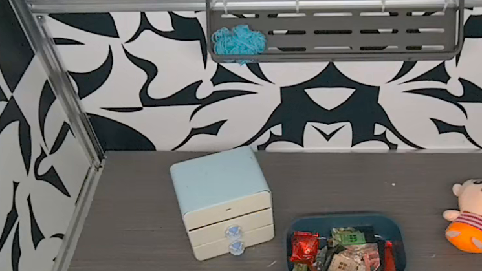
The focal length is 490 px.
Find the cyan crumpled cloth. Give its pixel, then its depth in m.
(238, 43), 0.921 m
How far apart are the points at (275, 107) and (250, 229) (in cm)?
33.0
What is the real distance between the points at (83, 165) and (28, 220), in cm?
28.8
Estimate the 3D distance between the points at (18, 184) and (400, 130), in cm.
85.3
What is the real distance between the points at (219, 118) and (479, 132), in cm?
64.5
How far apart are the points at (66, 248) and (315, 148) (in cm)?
63.3
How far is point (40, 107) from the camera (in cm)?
102.7
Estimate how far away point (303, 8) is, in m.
0.946
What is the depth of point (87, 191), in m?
1.215
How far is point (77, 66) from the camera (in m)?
1.068
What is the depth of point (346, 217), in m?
1.038
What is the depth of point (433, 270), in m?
1.028
